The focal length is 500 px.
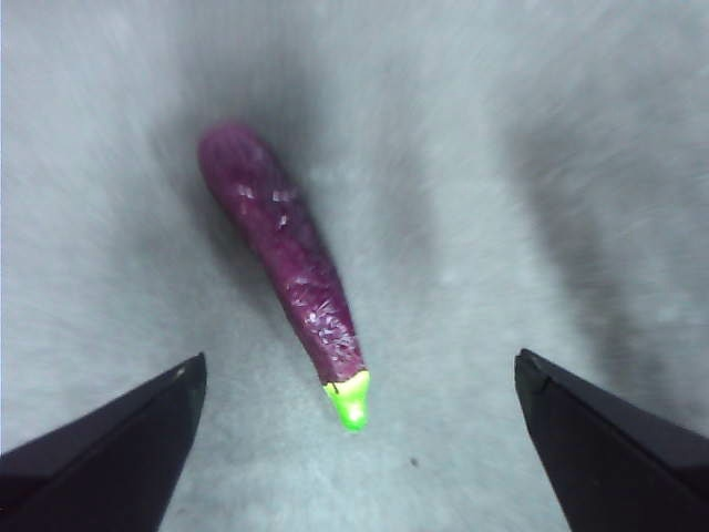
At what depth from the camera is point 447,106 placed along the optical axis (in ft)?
1.09

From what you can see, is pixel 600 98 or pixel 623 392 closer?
pixel 623 392

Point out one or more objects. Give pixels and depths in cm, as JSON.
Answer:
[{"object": "eggplant", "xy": [286, 259], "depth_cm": 24.8}]

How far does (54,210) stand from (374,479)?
0.22 metres

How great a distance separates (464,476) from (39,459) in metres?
0.24

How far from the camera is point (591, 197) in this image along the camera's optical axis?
1.124 ft

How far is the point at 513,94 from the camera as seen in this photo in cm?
34.9

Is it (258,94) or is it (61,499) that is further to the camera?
(258,94)

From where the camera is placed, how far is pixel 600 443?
0.311ft

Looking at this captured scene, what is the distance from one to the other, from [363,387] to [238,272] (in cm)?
9.3

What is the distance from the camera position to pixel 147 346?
0.26 metres

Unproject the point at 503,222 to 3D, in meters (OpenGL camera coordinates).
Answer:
(0.090, 0.029, -0.323)

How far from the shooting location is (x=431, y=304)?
29.9 centimetres

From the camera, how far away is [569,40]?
1.222 ft

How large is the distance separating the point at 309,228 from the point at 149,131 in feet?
0.37

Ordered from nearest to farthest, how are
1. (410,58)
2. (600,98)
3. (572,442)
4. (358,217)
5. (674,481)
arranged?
(674,481) < (572,442) < (358,217) < (410,58) < (600,98)

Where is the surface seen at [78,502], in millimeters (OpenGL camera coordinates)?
(-46, -38, -81)

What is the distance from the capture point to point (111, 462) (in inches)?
3.50
